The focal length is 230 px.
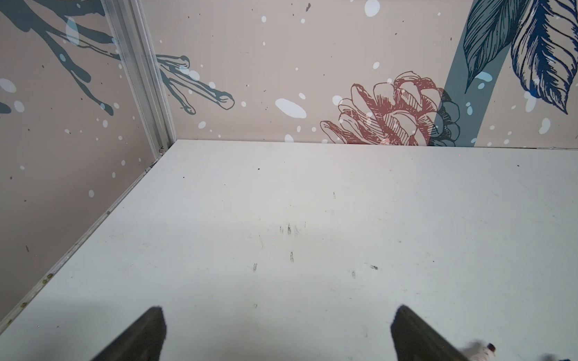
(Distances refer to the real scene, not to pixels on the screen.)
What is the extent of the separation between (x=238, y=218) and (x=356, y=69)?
327 millimetres

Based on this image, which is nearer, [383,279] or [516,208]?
[383,279]

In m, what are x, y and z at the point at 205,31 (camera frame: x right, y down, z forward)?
(-0.146, -0.241, 0.400)

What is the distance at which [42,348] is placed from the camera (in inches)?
6.83

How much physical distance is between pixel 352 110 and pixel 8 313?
1.803 ft

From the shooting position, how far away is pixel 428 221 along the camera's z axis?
0.969 feet

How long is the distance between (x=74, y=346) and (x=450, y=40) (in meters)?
0.602

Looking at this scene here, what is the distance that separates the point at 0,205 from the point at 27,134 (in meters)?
0.077

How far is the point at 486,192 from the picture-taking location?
34.2cm

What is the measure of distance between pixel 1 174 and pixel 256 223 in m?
0.273

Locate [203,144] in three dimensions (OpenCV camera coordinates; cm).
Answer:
(-16.6, -6.4, 44.2)

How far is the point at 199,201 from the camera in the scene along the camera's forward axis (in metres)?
0.315

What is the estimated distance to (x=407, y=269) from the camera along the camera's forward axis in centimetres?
24.1

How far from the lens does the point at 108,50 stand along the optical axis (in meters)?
0.360

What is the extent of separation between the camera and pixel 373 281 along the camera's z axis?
230 millimetres

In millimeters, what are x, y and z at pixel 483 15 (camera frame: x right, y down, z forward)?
(306, -244, 389)

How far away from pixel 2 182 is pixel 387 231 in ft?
1.388

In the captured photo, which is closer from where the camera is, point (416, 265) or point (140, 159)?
point (416, 265)

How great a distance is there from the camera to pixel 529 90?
441 mm

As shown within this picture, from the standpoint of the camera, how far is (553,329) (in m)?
0.201

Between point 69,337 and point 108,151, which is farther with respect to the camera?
point 108,151

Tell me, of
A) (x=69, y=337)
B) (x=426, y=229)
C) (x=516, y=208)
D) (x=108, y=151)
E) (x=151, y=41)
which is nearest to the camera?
(x=69, y=337)

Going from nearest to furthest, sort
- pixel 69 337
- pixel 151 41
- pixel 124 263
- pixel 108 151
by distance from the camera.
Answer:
pixel 69 337
pixel 124 263
pixel 108 151
pixel 151 41
